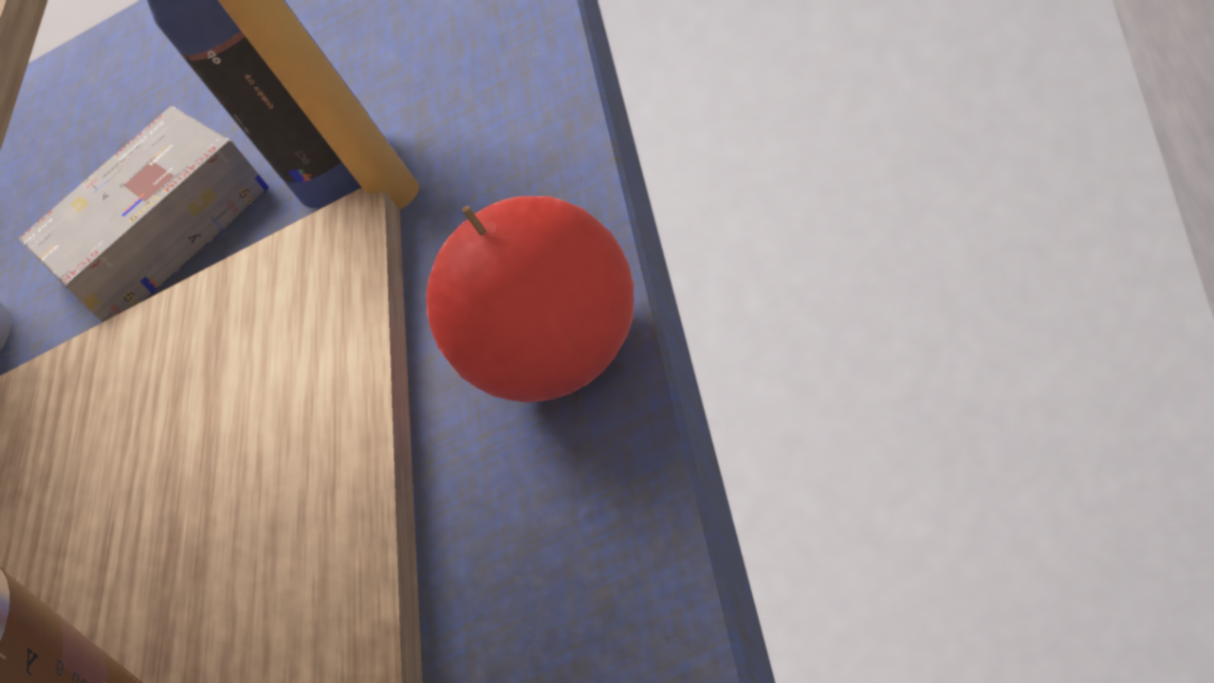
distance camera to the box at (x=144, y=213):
0.645 meters.
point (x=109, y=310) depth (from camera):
0.648 meters.
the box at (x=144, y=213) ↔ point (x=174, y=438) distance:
0.134 meters.
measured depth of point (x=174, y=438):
0.552 meters.
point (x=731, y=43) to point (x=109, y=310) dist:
1.764 meters.
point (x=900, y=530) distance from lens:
1.557 meters.
